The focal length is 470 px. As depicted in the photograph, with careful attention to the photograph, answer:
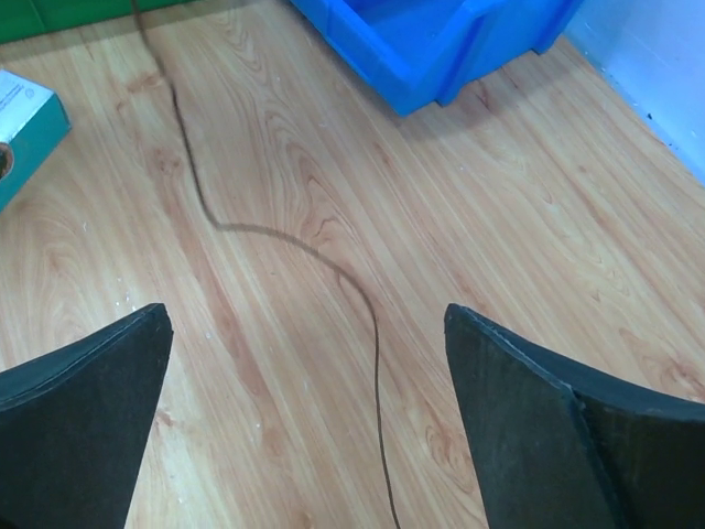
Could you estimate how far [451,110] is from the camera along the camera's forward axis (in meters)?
0.443

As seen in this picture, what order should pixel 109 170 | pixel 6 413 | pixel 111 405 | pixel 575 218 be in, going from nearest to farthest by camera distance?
pixel 6 413 → pixel 111 405 → pixel 109 170 → pixel 575 218

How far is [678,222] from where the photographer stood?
433 millimetres

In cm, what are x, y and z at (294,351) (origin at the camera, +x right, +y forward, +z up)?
(-4.1, 32.5, -6.0)

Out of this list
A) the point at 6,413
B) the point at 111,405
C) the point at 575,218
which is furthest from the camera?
the point at 575,218

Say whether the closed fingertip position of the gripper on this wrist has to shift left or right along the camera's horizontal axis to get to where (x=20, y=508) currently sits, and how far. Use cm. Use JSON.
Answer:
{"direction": "left", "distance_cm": 3.3}

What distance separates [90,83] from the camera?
0.386 metres

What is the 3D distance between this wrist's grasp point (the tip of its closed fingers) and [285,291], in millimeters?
196

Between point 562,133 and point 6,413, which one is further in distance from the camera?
point 562,133

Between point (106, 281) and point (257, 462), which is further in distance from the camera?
point (106, 281)

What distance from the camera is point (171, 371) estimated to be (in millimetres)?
304

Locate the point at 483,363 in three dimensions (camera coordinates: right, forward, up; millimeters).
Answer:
(32, 122, -25)

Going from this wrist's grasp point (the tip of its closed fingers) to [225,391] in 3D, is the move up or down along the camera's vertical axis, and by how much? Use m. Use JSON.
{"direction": "down", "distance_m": 0.067}

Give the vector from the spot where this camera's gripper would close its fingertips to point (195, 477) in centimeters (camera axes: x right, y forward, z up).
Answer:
(-7.6, 13.3, -11.3)

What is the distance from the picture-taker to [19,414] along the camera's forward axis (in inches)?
2.72

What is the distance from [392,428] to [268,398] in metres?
0.085

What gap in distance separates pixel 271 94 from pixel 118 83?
0.133 metres

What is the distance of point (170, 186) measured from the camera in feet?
1.180

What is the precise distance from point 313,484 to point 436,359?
0.390ft

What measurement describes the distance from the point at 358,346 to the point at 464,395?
201mm

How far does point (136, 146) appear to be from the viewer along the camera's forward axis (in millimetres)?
369

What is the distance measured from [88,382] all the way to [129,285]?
0.253 metres

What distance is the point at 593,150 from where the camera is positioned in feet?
1.485

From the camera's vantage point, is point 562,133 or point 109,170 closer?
point 109,170

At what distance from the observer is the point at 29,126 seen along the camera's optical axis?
319 mm

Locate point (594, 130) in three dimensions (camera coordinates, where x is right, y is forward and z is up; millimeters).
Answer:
(226, 463, 126)

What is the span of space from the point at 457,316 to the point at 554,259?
28.4 cm
